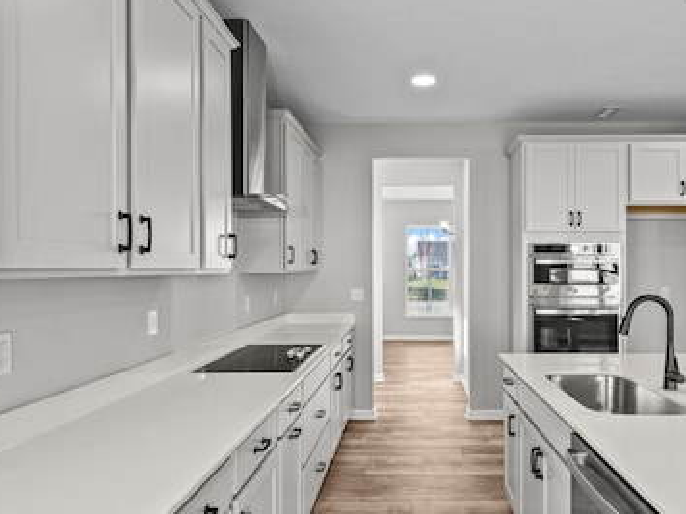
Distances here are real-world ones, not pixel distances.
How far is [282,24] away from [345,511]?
265 centimetres

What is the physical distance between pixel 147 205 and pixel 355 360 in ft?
12.1

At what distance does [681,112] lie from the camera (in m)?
4.60

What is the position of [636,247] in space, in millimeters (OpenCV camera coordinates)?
(2674, -86, 5033)

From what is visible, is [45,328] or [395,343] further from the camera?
[395,343]

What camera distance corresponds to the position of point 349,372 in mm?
4982

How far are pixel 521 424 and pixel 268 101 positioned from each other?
10.1 feet

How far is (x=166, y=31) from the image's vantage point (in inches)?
77.5

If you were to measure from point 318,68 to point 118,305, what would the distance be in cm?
213

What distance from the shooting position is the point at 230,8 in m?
2.99

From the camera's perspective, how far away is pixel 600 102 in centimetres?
444

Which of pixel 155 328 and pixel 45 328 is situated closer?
pixel 45 328

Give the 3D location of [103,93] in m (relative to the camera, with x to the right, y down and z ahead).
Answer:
(-0.61, -0.42, 1.58)

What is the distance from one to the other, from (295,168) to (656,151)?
2804 mm

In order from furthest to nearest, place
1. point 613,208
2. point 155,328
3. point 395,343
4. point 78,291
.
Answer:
point 395,343, point 613,208, point 155,328, point 78,291

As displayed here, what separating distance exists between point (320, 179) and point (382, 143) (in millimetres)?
642

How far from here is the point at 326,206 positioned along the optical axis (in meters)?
5.31

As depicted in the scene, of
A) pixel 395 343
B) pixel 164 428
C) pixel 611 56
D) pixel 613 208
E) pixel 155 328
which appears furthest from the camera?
pixel 395 343

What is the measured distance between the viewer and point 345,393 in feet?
15.5

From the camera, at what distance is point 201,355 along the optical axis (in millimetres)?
2980

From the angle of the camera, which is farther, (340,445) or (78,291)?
(340,445)

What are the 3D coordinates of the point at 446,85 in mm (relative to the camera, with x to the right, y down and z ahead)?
(739, -1202, 4082)

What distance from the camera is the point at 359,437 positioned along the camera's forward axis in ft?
15.1
